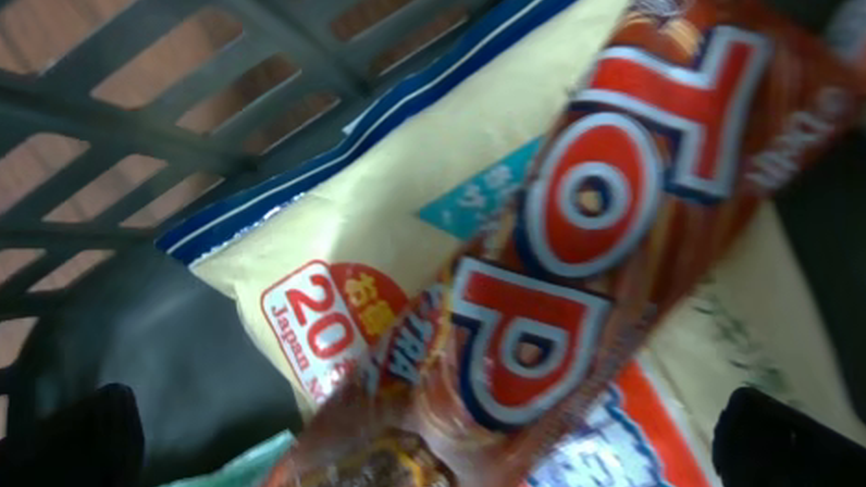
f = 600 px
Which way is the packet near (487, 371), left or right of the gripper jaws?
right

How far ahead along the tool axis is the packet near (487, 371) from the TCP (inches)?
~0.9in

